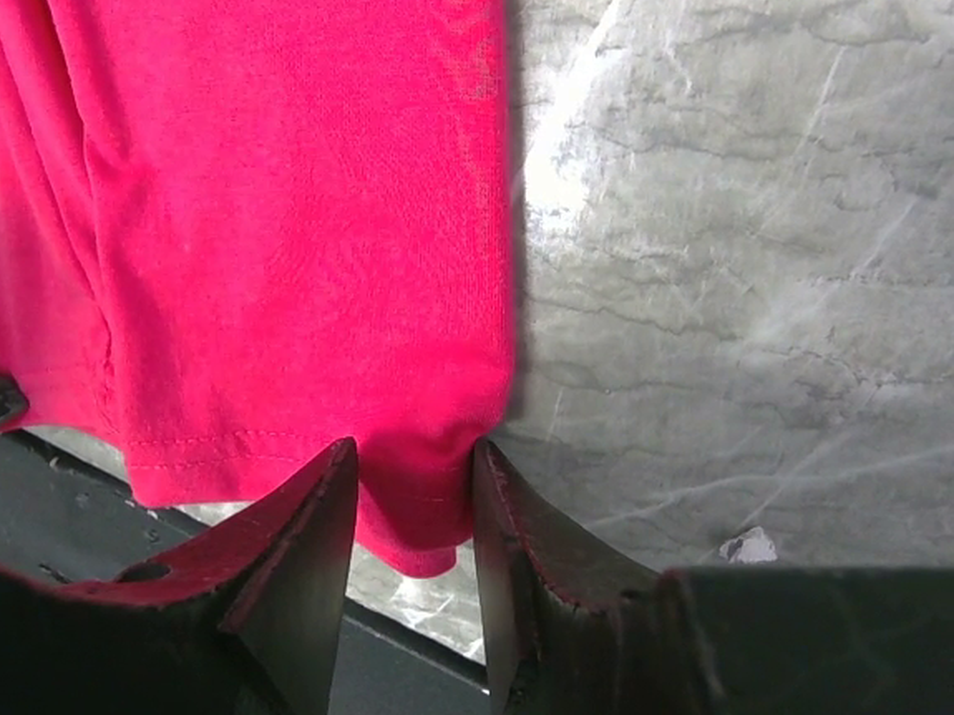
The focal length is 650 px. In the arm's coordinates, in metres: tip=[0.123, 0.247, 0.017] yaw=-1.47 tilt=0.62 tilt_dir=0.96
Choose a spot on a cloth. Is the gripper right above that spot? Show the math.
Cloth: at (208, 209)
Spot straight below the gripper: (415, 454)
Gap right in the picture ~ -0.057 m
Gap up in the picture ~ 0.049 m
Picture right, in the arm's axes = (cos(yaw), sin(yaw)) = (cos(-1.47), sin(-1.47)) = (0.101, -0.995)
Picture up, in the arm's axes = (-sin(yaw), cos(yaw)) = (0.995, 0.101)
Move = gap right * picture right + gap up * picture up = -0.057 * (0.101, -0.995) + 0.049 * (0.995, 0.101) = (0.043, 0.062) m
Goal = tip + move = (0.123, 0.247) + (0.043, 0.062) = (0.166, 0.309) m
Distance to move = sqrt(0.043**2 + 0.062**2) = 0.075 m
Lined up (within 0.02 m)? 0.075 >= 0.02, so no
